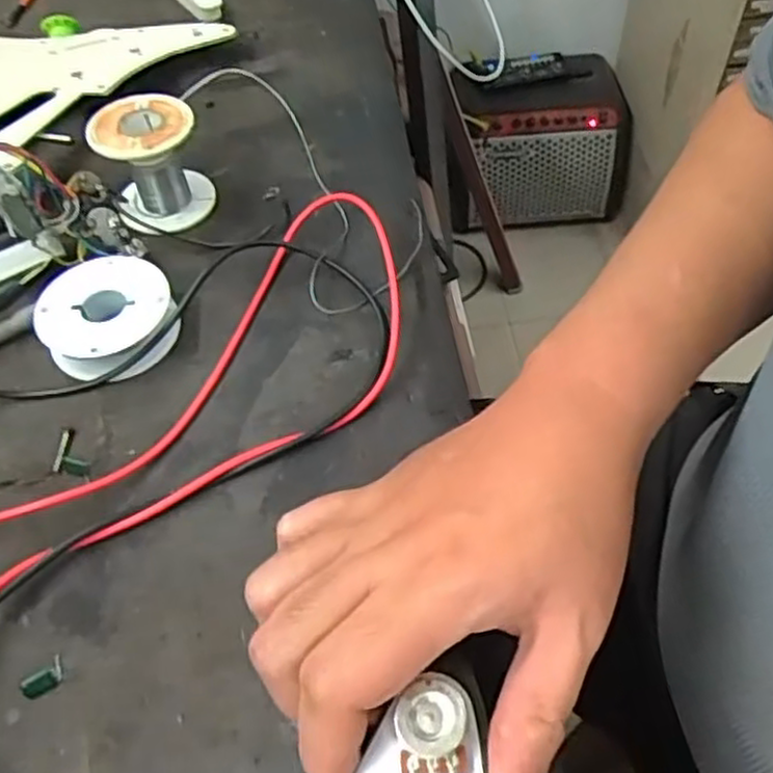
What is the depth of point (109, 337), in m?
0.36
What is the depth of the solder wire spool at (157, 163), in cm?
41.6
